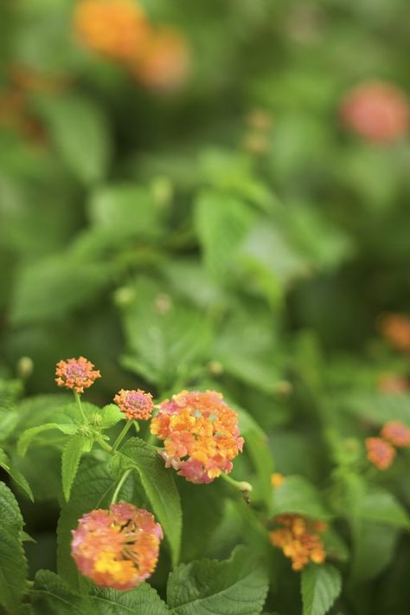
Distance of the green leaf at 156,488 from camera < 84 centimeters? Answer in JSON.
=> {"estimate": true}
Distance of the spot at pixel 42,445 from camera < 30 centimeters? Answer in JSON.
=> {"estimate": false}
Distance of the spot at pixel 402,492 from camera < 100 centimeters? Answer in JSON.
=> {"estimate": true}
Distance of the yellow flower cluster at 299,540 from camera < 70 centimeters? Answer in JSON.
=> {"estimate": true}
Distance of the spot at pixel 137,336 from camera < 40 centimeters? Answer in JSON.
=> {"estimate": false}
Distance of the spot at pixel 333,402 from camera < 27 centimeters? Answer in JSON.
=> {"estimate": false}
